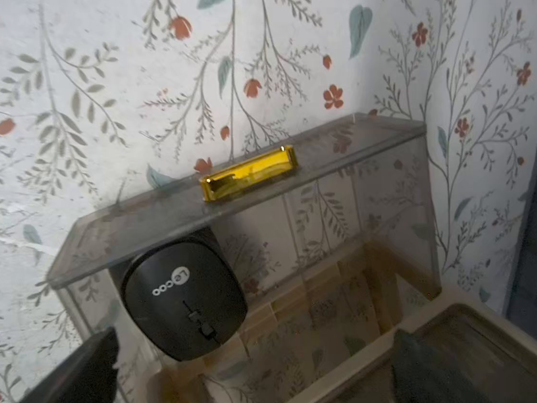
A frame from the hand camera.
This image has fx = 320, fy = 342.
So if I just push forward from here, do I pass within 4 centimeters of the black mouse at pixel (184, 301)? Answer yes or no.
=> no
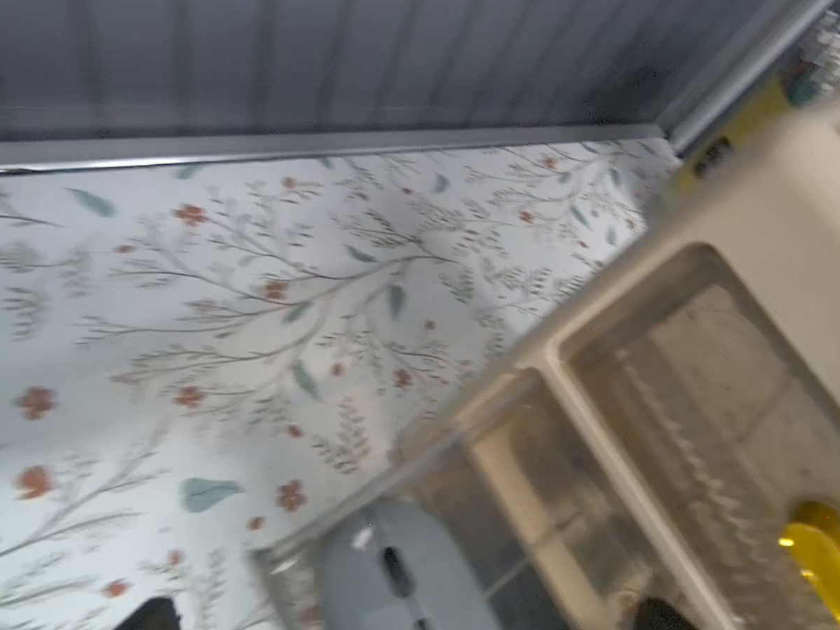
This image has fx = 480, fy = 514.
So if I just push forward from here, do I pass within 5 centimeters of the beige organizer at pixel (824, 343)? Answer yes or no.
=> no
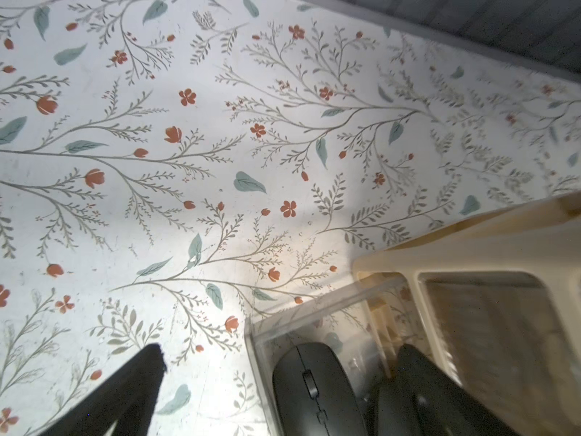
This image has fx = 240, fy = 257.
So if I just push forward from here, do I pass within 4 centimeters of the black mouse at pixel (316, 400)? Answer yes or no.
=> no
